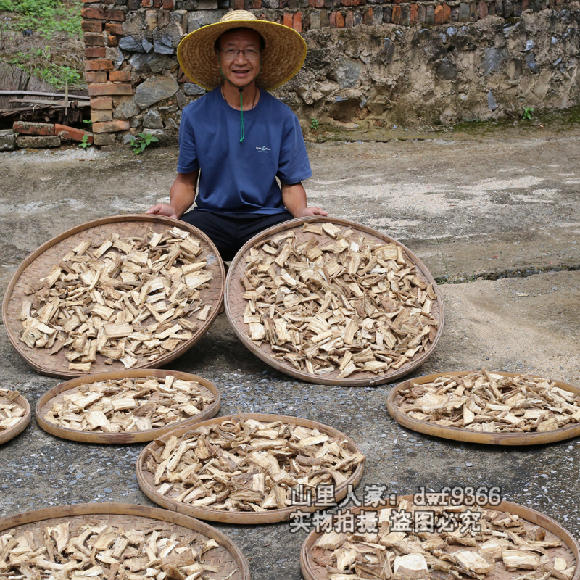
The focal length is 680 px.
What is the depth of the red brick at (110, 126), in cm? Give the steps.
Edges: (92, 128), (129, 123)
Real span ≈ 36.5 cm
Span in pixels = √((129 - 92)² + (128 - 123)²) = 37 px
Distance = focal length × real span / span in pixels = 680 × 36.5 / 37 = 670.8 cm
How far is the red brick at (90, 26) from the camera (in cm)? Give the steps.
Edges: (81, 25), (102, 26)
Real span ≈ 19.7 cm
Span in pixels = √((102 - 81)² + (26 - 25)²) = 21 px
Distance = focal length × real span / span in pixels = 680 × 19.7 / 21 = 637.9 cm
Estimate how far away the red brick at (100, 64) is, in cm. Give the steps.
Edges: (84, 65), (112, 64)
Real span ≈ 26.2 cm
Span in pixels = √((112 - 84)² + (65 - 64)²) = 28 px
Distance = focal length × real span / span in pixels = 680 × 26.2 / 28 = 636.3 cm
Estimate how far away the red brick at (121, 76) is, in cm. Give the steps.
Edges: (108, 75), (131, 76)
Real span ≈ 21.2 cm
Span in pixels = √((131 - 108)² + (76 - 75)²) = 23 px
Distance = focal length × real span / span in pixels = 680 × 21.2 / 23 = 626.8 cm
